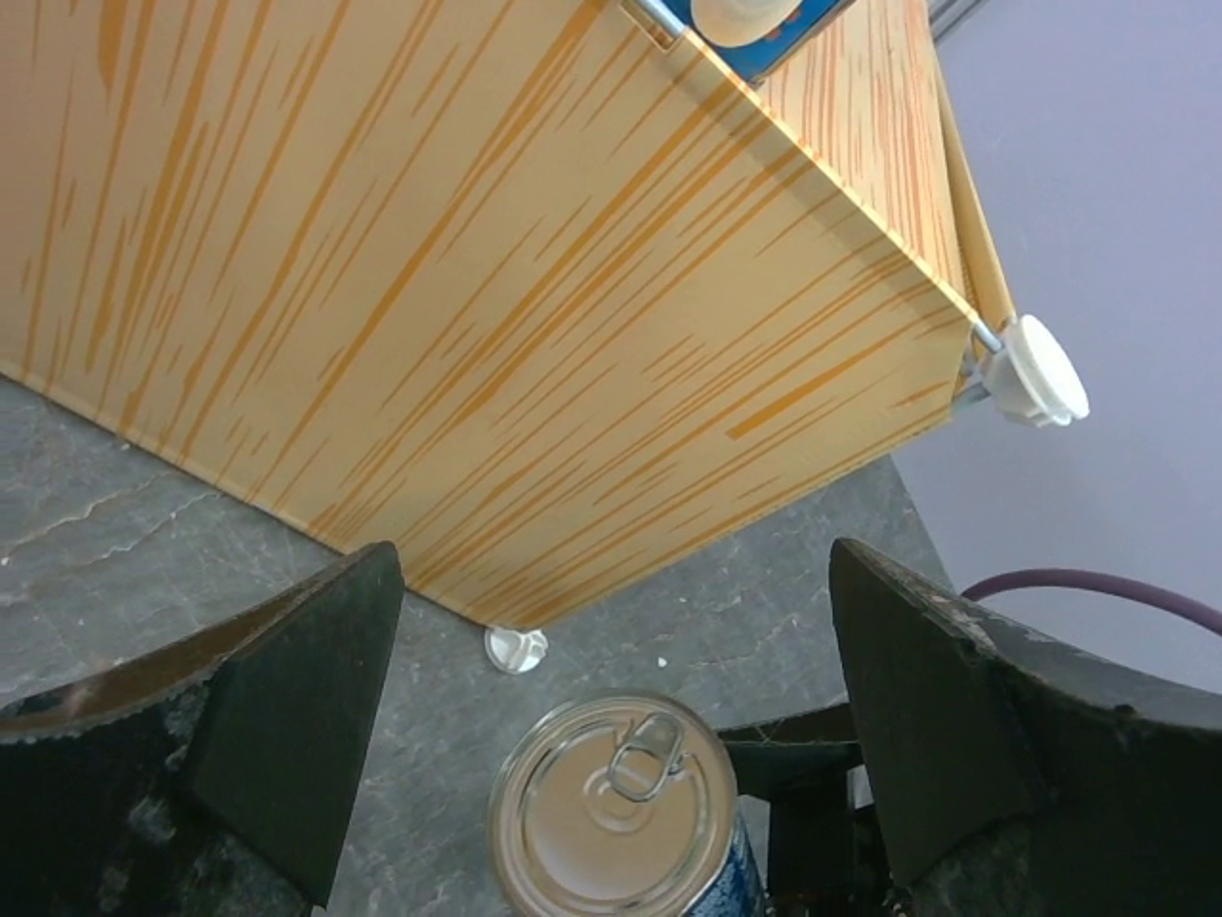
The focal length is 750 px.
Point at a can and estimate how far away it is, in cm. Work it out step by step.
Position in the image: (613, 810)
Opposite edges: (491, 804), (736, 804)
Size in the image = 736 - 491 = 245 px
True size: about 8.1 cm
Depth = focal length * true size / size in the image = 750 * 8.1 / 245 = 24.8 cm
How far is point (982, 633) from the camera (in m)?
0.09
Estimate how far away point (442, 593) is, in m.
0.39
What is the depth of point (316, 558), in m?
0.38
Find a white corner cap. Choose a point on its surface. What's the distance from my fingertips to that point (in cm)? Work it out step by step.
Where the fingertips would meet: at (610, 553), depth: about 14.9 cm
White corner cap: at (1033, 383), depth: about 21.5 cm
Forward = object depth - fingertip depth = 21.5 - 14.9 = 6.6 cm
Right of the fingertips: about 12.2 cm
Down from the fingertips: about -4.1 cm
Straight-line distance = sqrt(forward^2 + right^2 + down^2) = sqrt(6.6^2 + 12.2^2 + (-4.1)^2) = 14.5 cm
